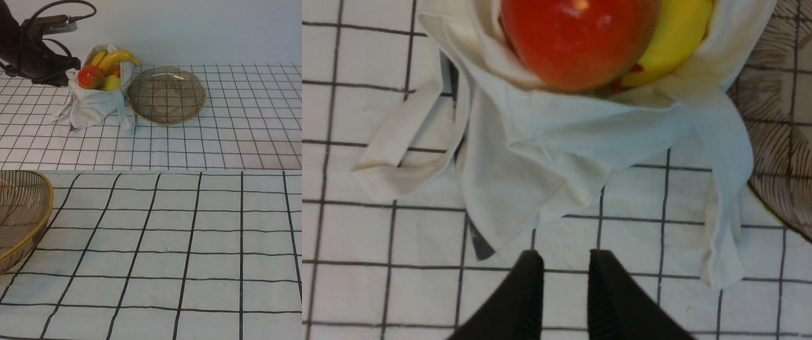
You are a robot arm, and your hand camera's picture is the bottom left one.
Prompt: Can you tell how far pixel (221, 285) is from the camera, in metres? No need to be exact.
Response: Roughly 0.38 metres.

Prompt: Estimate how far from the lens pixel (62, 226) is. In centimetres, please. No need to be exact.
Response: Roughly 49 centimetres.

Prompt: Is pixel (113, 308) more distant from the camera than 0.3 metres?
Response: Yes.

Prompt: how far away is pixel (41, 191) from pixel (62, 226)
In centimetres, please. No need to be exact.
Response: Roughly 4 centimetres.

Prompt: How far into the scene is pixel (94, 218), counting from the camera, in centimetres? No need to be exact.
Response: Roughly 50 centimetres.

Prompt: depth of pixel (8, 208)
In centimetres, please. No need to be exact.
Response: Roughly 51 centimetres.

